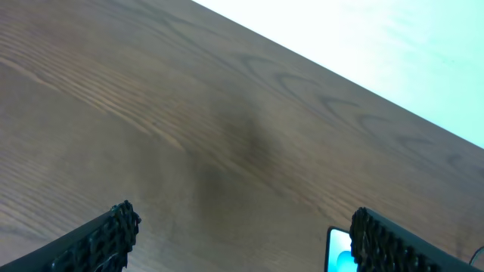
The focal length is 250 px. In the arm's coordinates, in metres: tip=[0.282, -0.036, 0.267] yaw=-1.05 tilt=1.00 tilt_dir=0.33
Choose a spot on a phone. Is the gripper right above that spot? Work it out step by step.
Phone: at (340, 261)
Where the gripper would land: (182, 259)
Offset right in the picture ≈ 0.242 m
Offset up in the picture ≈ 0.004 m
Picture right, in the arm's axes = (cos(yaw), sin(yaw)) = (cos(-1.05), sin(-1.05)) = (0.498, -0.867)
Picture up, in the arm's axes = (-sin(yaw), cos(yaw)) = (0.867, 0.498)
Move = offset right × picture right + offset up × picture up = 0.242 × (0.498, -0.867) + 0.004 × (0.867, 0.498) = (0.124, -0.208) m
Target = tip + move = (0.282, -0.036) + (0.124, -0.208) = (0.406, -0.244) m
Distance to move = √(0.124² + (-0.208)²) = 0.242 m
Lined up (within 0.02 m)? 0.242 ≥ 0.02, so no
